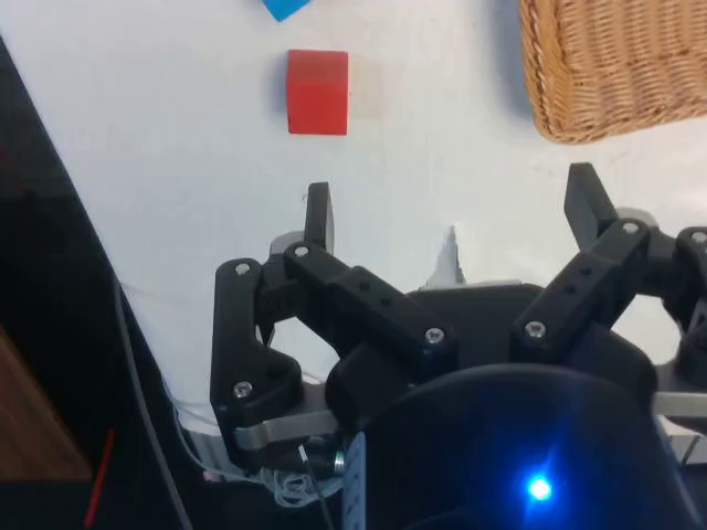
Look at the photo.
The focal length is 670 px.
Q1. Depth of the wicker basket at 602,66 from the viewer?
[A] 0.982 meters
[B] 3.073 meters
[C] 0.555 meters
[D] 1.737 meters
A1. C

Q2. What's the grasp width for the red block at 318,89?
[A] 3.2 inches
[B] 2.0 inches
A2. B

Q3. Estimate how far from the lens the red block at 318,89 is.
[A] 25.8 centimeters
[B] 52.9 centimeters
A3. B

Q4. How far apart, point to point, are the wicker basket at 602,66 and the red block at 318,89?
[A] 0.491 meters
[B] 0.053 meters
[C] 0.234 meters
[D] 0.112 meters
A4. C

